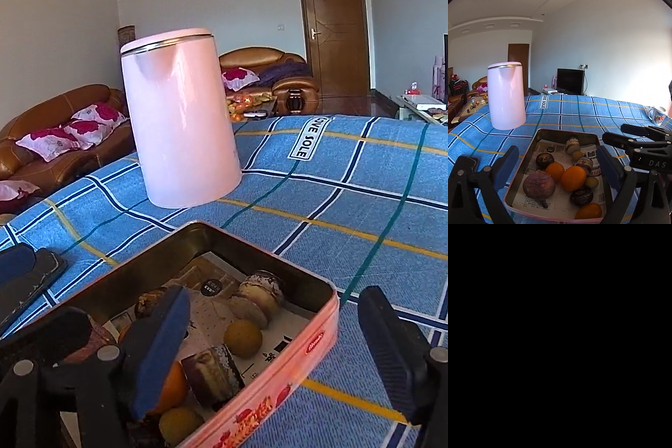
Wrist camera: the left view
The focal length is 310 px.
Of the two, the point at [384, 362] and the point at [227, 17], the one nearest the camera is the point at [384, 362].
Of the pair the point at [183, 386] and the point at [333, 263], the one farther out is the point at [333, 263].
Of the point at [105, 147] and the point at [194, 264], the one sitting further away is the point at [105, 147].
